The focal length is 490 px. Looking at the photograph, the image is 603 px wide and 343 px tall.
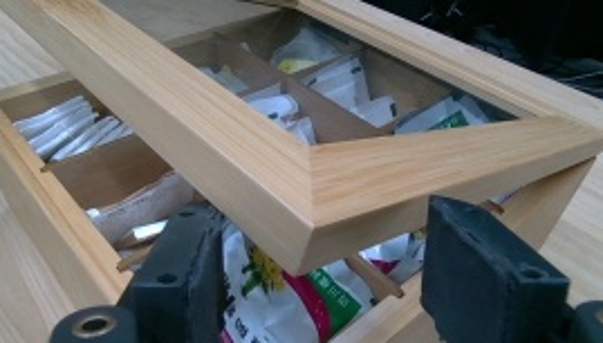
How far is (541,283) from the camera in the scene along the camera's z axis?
0.068 metres

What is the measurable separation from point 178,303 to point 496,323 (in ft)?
0.152

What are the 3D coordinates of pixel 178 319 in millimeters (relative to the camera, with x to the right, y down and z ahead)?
(-17, 21, 66)

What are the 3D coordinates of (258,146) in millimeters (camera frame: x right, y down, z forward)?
(-10, -5, 109)

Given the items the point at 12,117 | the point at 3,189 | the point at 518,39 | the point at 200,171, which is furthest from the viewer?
the point at 518,39

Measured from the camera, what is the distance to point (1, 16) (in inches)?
19.35

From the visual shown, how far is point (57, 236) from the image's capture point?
0.189 meters

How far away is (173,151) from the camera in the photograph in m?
0.117

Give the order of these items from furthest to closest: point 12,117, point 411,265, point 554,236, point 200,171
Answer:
point 554,236 > point 12,117 > point 411,265 > point 200,171

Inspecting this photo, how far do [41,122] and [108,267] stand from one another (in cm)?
11.4

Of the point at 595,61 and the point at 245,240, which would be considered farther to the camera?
the point at 595,61

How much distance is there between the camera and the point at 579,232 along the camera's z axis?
316 mm

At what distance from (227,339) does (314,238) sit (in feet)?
0.298

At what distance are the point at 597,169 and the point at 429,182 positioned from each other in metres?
0.311

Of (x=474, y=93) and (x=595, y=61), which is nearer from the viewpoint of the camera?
(x=474, y=93)

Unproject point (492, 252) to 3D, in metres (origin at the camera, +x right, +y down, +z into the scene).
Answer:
(0.030, 0.013, 0.076)

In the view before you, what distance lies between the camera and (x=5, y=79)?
40.0 cm

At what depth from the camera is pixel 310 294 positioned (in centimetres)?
18.6

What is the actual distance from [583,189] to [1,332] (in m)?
0.373

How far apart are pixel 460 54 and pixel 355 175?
17.29 inches

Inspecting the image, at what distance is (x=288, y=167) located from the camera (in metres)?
0.102

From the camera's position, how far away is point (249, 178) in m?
0.095

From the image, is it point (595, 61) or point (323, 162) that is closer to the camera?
point (323, 162)
